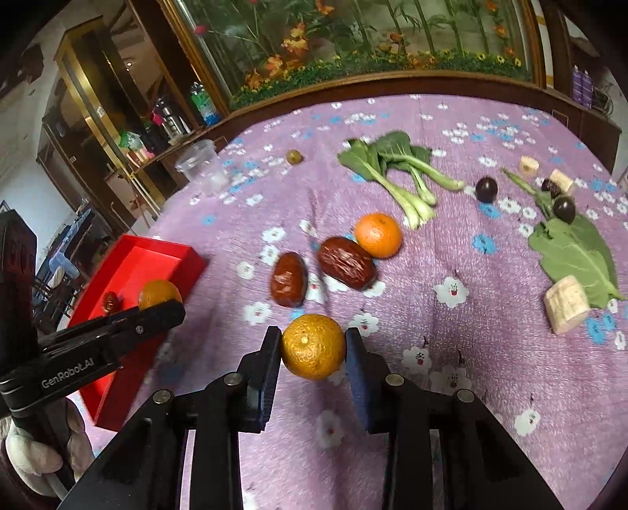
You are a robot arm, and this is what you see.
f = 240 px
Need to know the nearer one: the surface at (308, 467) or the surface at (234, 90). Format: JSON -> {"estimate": "surface at (308, 467)"}
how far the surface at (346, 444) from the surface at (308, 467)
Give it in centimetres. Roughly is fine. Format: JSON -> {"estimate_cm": 3}
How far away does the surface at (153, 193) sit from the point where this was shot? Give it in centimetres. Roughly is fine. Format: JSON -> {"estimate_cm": 176}
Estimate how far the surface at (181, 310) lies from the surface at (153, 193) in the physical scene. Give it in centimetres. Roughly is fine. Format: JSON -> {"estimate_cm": 221}
